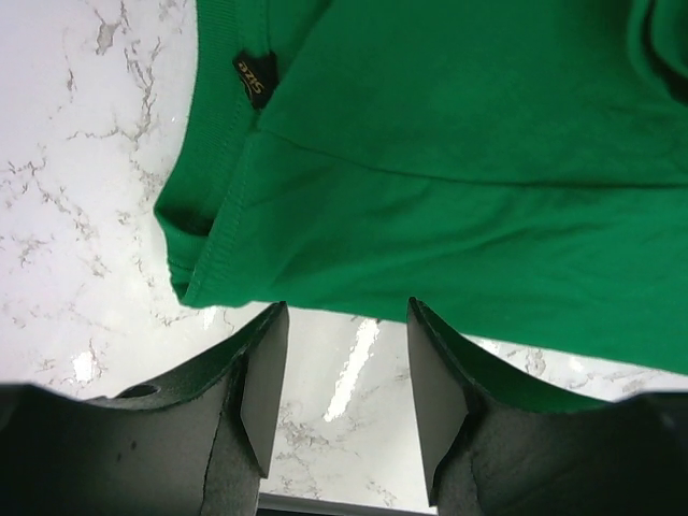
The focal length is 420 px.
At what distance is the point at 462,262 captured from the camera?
0.187 meters

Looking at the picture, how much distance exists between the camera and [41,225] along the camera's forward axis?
179mm

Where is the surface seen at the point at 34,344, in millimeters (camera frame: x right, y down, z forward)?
(-164, 44, 217)

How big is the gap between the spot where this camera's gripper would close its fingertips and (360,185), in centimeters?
5.1

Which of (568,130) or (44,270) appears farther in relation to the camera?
(44,270)

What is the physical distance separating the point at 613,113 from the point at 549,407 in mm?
137

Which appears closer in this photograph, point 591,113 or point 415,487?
point 591,113

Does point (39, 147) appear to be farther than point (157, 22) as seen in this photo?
Yes

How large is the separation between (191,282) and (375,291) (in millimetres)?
82

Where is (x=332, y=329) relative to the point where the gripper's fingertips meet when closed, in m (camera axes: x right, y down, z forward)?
(-0.007, 0.017, 0.066)

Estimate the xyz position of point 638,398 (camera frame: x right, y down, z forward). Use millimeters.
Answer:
(24, 12, 35)

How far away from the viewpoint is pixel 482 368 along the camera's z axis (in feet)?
0.286

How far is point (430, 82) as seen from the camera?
0.478ft

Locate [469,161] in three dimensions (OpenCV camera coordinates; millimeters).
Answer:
(46, -38, 162)

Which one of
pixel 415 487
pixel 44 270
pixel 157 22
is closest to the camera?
pixel 157 22

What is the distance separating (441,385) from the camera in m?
0.093

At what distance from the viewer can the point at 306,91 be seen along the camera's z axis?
0.483 ft

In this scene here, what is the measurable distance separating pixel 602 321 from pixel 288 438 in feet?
0.630

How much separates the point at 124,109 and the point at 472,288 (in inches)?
6.34

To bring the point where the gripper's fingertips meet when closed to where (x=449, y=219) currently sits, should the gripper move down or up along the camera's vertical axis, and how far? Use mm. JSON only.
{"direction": "up", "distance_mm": 35}

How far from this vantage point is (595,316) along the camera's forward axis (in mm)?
206

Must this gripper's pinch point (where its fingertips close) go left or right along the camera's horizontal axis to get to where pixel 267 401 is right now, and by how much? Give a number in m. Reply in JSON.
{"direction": "left", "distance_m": 0.020}

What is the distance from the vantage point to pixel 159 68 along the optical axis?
0.146 metres

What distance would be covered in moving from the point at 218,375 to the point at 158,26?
0.122 meters

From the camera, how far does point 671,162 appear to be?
0.162 meters

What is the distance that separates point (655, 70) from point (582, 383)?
171mm

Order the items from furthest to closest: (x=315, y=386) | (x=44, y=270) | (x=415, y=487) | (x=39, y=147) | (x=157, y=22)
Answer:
(x=415, y=487), (x=315, y=386), (x=44, y=270), (x=39, y=147), (x=157, y=22)
